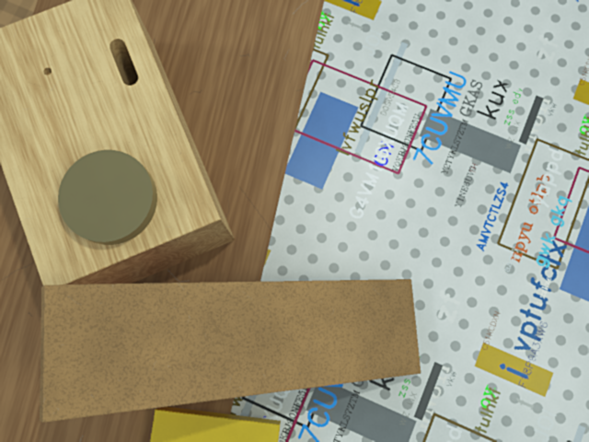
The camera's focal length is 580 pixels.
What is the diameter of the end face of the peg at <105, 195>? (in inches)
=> around 2.1 inches
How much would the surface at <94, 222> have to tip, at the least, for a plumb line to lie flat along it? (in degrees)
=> around 90 degrees
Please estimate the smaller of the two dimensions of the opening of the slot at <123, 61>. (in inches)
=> around 0.4 inches
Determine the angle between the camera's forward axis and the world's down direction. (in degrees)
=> around 11 degrees
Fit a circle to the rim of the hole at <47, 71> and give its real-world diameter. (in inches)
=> around 0.2 inches
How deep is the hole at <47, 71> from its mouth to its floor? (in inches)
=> around 0.2 inches
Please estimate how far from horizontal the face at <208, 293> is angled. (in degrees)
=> around 31 degrees
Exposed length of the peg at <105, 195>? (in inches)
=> around 0.4 inches
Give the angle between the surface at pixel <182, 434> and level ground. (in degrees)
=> around 0 degrees
